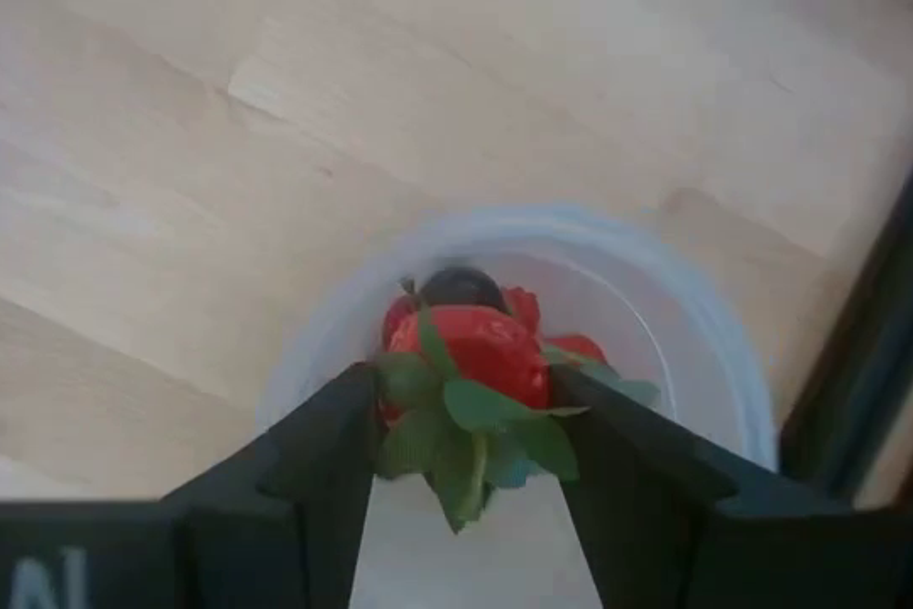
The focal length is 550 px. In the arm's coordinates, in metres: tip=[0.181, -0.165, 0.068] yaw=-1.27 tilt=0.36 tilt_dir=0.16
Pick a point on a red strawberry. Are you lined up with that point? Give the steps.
Red strawberry: pixel (472, 354)
Spot straight below the gripper: (469, 396)
Offset right in the image: about -0.001 m
Offset up in the image: about 0.009 m
Image right, in the arm's axes = (cos(yaw), sin(yaw)) = (cos(-1.27), sin(-1.27)) = (0.296, -0.955)
Image up, in the arm's axes = (-sin(yaw), cos(yaw)) = (0.955, 0.296)
Move = offset right * image right + offset up * image up = -0.001 * (0.296, -0.955) + 0.009 * (0.955, 0.296) = (0.008, 0.004) m
Target = tip + move = (0.181, -0.165) + (0.008, 0.004) = (0.189, -0.161) m
Length of the move = sqrt(0.008^2 + 0.004^2) = 0.009 m
Lined up (within 0.02 m)? 0.009 < 0.02, so yes
